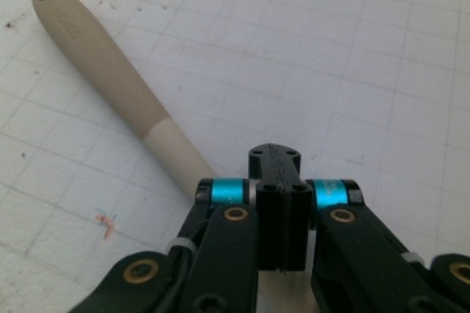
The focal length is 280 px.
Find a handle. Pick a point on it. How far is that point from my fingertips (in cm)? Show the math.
Where the fingertips would meet: at (268, 175), depth ≈ 11.4 cm
Handle: at (84, 41), depth ≈ 13.4 cm
Ahead = object depth − fingertip depth = 13.4 − 11.4 = 2.0 cm
Right of the fingertips ≈ -8.6 cm
Down from the fingertips ≈ -6.2 cm
Total distance = √(ahead² + right² + down²) = √(2.0² + (-8.6)² + (-6.2)²) = 10.8 cm
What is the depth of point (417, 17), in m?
0.14
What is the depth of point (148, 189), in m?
0.12
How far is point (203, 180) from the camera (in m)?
0.08
